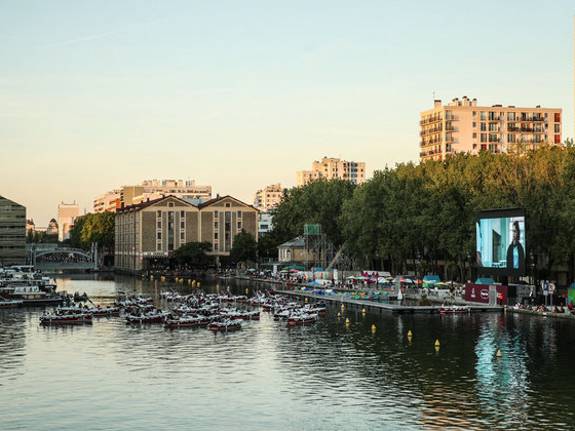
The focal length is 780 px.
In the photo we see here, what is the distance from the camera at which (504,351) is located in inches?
2596

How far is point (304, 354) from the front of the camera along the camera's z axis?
66.4 meters

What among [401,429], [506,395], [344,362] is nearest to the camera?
[401,429]

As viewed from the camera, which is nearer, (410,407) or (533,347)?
(410,407)

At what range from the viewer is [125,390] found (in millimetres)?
52993

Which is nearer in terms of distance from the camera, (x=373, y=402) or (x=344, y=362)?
(x=373, y=402)

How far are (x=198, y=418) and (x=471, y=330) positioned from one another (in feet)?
135

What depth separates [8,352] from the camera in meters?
69.0

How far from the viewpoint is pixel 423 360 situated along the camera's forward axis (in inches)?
2470

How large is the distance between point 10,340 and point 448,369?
142 feet

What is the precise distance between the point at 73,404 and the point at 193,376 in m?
10.3

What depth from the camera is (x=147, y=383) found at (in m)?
55.0

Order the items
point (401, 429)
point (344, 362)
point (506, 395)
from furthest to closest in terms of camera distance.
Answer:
point (344, 362) > point (506, 395) > point (401, 429)

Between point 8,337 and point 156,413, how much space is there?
3826cm

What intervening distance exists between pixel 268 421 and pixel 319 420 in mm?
2933

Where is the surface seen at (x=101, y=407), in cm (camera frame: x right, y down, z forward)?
(-1150, 1189, 4834)

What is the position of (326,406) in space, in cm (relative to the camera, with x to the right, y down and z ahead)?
(235, 1166, 4754)

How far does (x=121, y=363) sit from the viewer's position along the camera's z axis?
62.9 meters

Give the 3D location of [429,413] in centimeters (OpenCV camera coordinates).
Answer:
(835, 1161, 4579)

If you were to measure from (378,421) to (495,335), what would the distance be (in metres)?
34.6

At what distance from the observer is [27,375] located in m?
58.6

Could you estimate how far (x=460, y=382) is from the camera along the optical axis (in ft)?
177

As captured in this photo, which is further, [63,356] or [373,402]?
[63,356]
